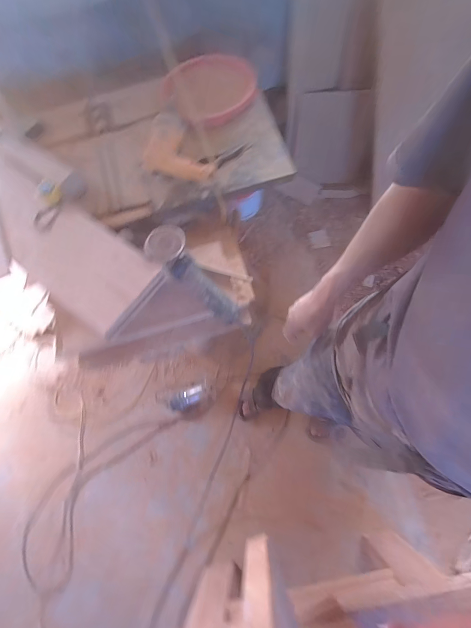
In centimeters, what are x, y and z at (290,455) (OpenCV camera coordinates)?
(25.1, 64.0, 124.3)

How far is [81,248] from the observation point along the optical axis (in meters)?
0.713

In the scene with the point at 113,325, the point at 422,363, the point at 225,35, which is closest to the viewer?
the point at 422,363

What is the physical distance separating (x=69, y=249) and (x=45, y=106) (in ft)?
1.916

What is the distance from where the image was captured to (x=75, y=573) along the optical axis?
1.178m

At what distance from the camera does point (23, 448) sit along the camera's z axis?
1.304 metres

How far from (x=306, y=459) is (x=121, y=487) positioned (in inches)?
31.68

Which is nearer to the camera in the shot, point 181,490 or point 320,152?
point 181,490

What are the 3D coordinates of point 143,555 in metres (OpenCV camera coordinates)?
(-0.349, 0.923, 1.046)

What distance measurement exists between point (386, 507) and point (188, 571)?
33.53 inches

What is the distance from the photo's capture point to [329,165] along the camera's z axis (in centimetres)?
154.7

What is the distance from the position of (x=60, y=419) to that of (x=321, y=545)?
1.269 meters

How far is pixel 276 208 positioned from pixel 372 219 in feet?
4.326

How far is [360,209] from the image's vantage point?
62.65 inches

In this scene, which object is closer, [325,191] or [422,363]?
[422,363]

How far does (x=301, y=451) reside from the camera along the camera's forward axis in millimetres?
1252

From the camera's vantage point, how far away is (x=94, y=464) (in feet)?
4.167

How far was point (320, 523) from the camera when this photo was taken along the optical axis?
114.2 centimetres

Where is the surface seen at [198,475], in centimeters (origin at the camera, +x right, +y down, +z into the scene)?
(-15.7, 68.7, 117.6)

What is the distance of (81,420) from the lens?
131.5cm

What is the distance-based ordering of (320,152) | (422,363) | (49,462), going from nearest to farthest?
(422,363) < (49,462) < (320,152)

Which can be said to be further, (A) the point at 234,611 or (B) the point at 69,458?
(B) the point at 69,458

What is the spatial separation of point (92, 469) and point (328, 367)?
1.244m
